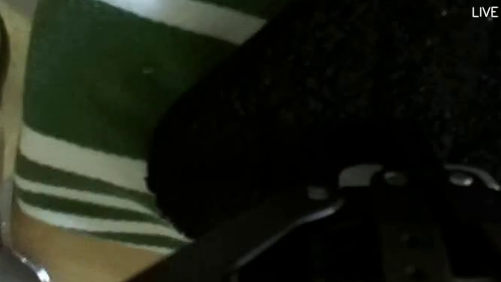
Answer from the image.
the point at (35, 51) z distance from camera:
19.9 centimeters
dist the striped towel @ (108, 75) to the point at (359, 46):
9.2 centimeters
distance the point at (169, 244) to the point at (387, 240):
15.2 centimeters
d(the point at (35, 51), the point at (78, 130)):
3.2 centimeters
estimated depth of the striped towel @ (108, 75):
19.9 centimeters
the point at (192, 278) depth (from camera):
9.7 centimeters
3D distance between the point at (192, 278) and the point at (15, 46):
14.7 centimeters
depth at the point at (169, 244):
23.6 centimeters
